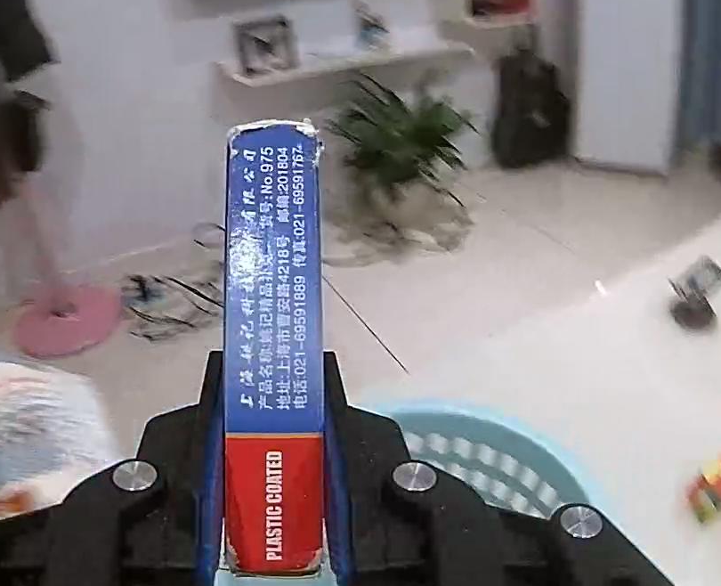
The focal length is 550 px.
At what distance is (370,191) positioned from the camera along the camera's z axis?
1860 millimetres

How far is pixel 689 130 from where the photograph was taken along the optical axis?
7.047ft

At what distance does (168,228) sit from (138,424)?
0.807 m

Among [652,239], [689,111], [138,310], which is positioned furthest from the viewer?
[689,111]

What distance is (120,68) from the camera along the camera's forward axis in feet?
4.808

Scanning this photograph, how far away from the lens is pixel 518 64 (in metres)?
2.106

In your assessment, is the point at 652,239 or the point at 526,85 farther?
the point at 526,85

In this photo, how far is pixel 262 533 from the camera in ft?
0.290

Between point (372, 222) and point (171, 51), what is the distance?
36.69 inches

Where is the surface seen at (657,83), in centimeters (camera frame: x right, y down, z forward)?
(127.7, -82.1, 193.0)

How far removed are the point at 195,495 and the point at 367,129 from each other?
5.672ft

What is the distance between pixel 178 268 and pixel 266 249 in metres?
1.774

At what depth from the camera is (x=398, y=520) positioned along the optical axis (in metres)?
0.076

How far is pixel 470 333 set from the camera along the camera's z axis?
1485 mm

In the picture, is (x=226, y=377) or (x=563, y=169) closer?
(x=226, y=377)

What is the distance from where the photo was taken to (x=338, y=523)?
76 mm

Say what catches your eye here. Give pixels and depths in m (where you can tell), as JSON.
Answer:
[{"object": "white low table", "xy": [588, 375], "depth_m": 0.773}, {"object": "plant", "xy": [401, 148], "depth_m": 1.669}, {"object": "colourful cube", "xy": [717, 486]}, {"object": "light blue basket", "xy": [464, 455], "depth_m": 0.421}]

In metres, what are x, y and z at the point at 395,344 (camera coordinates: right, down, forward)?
(0.095, 0.137, 1.463)
